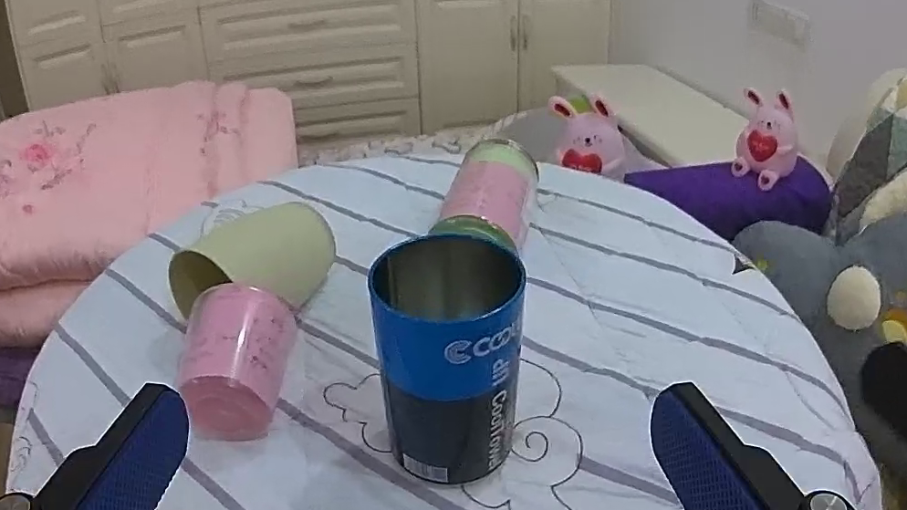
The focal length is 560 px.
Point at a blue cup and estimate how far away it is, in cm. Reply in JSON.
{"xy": [445, 295], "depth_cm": 26.8}
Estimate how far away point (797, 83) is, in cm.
113.1
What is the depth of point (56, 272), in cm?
79.9
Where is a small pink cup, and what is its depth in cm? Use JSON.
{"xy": [243, 327], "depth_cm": 28.7}
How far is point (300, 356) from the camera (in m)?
0.35
